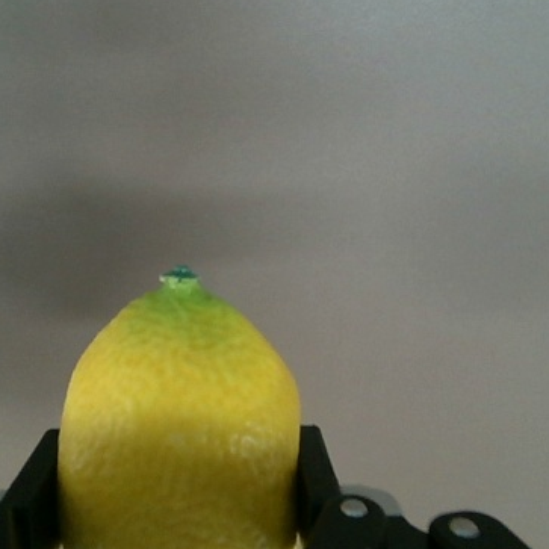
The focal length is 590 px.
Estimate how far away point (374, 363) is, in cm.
34.1
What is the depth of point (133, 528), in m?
0.13
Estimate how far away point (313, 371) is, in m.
0.34
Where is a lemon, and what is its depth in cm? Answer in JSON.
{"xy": [182, 419], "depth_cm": 13.5}
